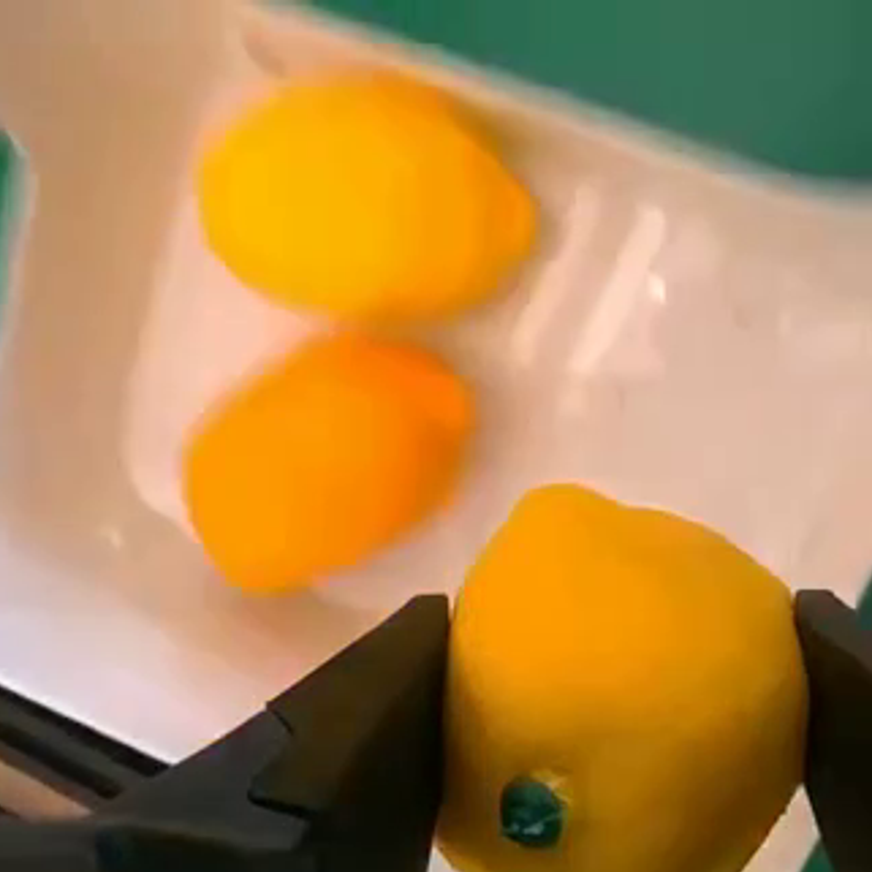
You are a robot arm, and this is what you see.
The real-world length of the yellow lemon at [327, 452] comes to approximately 66 mm.
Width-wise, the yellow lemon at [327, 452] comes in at 45 mm.
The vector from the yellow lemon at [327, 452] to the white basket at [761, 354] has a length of 103 mm.
